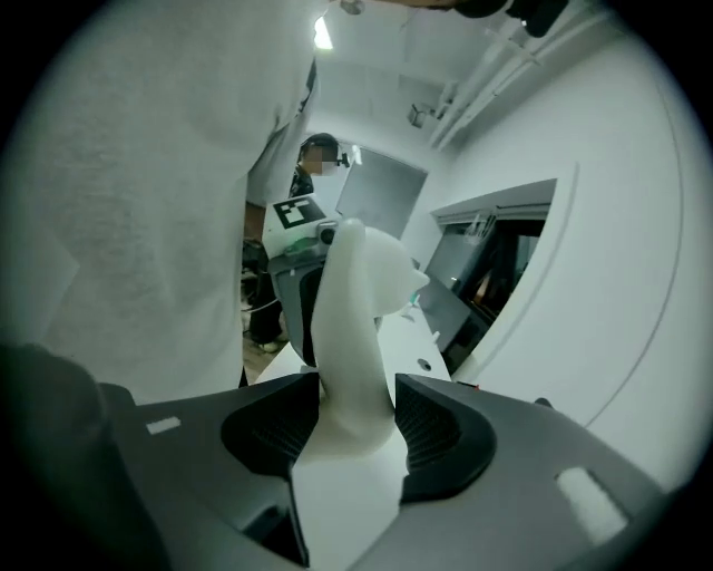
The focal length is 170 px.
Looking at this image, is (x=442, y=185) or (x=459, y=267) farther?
(x=442, y=185)

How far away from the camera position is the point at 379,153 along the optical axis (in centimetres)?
204.6

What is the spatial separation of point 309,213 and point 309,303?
9.9 cm

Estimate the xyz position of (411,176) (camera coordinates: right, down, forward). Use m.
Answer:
(0.767, -1.581, 2.073)

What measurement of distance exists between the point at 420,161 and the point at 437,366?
2.558 meters

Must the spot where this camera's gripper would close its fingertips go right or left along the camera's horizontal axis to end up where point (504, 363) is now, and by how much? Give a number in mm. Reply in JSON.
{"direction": "right", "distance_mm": 595}

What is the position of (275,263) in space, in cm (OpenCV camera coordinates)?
(-8.4, -2.5, 16.1)

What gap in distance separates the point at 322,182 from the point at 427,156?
1611 millimetres

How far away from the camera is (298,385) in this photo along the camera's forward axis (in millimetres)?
72

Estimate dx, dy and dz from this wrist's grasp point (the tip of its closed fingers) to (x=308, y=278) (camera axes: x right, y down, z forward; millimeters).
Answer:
(-39, -62, 45)

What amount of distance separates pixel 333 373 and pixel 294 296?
0.244 feet

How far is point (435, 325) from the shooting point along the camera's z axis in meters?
0.863

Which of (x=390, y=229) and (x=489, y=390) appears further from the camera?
(x=390, y=229)

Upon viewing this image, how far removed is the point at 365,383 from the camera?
0.096 m

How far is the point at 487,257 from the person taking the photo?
3.876 ft

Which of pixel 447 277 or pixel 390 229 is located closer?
pixel 447 277

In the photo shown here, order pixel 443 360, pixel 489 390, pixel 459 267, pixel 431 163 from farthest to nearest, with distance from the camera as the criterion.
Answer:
1. pixel 431 163
2. pixel 459 267
3. pixel 443 360
4. pixel 489 390

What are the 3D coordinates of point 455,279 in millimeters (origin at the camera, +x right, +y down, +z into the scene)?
(953, -87, 1510)

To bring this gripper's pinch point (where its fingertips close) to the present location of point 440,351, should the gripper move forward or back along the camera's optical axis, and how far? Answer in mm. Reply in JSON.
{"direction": "forward", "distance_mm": 605}

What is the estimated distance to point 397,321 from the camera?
0.985 m

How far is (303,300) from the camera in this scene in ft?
0.452

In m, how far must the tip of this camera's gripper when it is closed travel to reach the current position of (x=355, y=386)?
0.016

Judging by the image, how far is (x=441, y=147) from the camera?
159.1 centimetres

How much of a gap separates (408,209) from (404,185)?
1.128 feet

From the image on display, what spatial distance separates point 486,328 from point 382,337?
0.739 m

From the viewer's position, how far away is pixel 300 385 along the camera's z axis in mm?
74

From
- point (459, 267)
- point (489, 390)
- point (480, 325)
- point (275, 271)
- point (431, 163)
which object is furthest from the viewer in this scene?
point (431, 163)
